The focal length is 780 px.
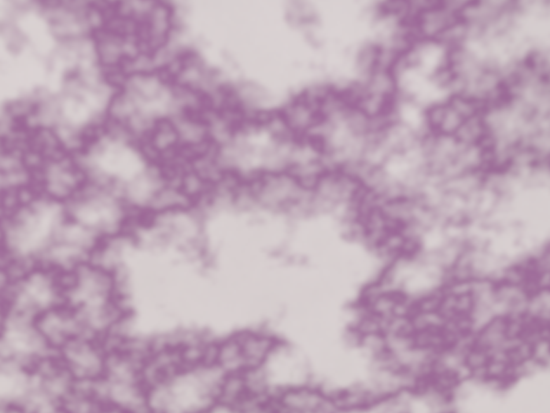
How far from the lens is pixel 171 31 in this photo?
165mm

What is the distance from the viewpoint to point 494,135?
0.188 meters

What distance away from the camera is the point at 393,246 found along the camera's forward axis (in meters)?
0.201

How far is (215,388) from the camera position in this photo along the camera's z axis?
21.9 cm

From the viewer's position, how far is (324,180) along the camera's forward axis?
18.9cm

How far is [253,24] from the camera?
0.547 ft
